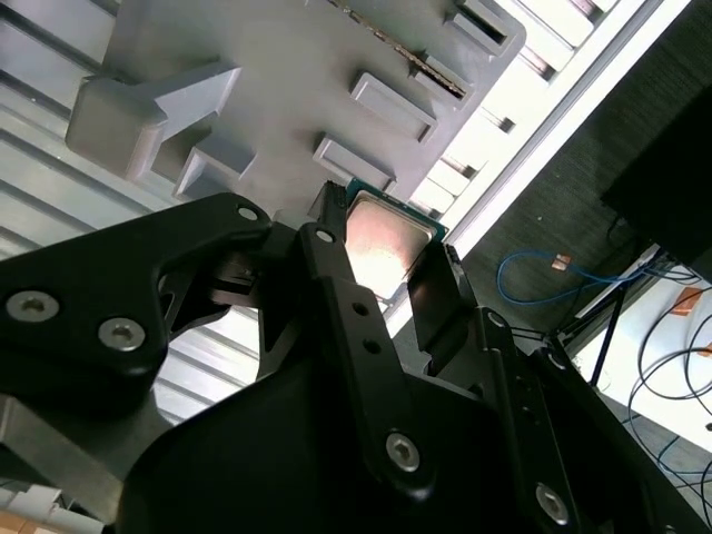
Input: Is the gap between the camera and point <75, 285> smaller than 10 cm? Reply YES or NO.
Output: YES
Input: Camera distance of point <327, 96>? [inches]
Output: 11.2 in
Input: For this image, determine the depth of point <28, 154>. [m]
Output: 0.314 m
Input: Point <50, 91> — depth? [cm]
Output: 29.3 cm
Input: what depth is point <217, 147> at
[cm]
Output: 28.2 cm
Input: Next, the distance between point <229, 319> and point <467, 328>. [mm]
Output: 301 mm
